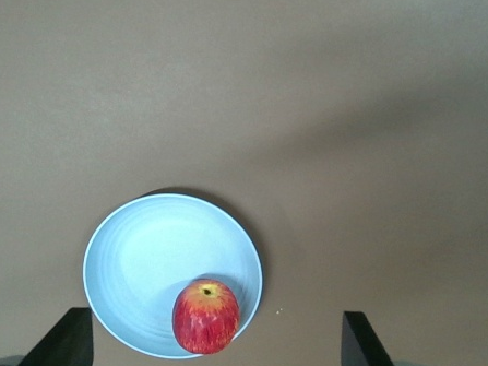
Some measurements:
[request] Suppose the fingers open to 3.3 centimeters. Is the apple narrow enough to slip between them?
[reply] no
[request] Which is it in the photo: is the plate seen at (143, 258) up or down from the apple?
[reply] up
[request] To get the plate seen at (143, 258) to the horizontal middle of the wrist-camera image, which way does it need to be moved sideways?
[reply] right
